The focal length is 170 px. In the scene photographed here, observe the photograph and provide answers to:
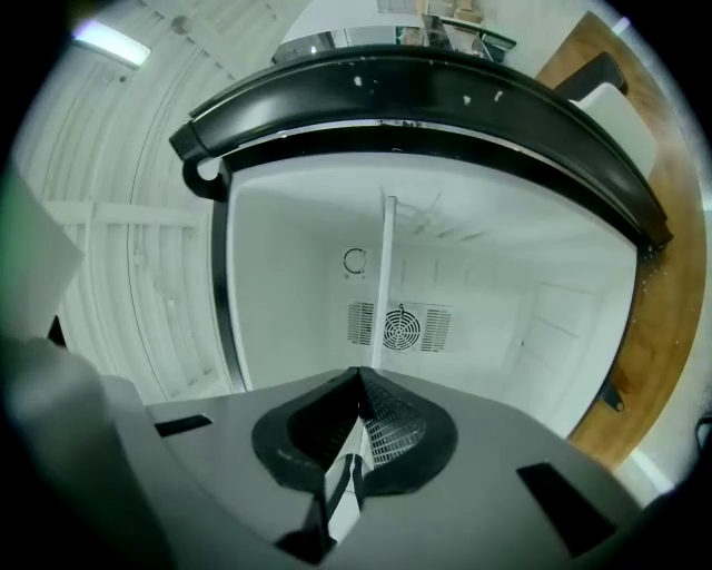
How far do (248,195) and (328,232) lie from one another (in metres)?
0.149

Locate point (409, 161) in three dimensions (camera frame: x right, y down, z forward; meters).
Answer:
(0.029, -0.068, 0.080)

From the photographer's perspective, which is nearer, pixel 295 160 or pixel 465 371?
pixel 295 160

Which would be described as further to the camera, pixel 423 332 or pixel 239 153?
pixel 423 332

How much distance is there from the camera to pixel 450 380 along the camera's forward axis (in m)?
0.296

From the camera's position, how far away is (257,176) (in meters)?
0.093

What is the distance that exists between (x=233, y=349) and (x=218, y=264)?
0.232 ft

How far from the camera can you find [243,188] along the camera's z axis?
0.096m

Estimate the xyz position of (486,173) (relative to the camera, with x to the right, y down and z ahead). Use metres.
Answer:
(0.074, -0.064, 0.072)

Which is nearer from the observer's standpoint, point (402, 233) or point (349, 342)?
point (402, 233)

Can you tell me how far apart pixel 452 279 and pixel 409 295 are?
0.079 metres

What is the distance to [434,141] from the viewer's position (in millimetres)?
67

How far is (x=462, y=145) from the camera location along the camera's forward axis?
65 mm

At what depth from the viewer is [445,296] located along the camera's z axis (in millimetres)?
274

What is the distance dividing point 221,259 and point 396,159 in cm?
13.5

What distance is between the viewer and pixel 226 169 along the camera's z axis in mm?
90

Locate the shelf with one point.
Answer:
(385, 262)

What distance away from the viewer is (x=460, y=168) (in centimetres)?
7.6
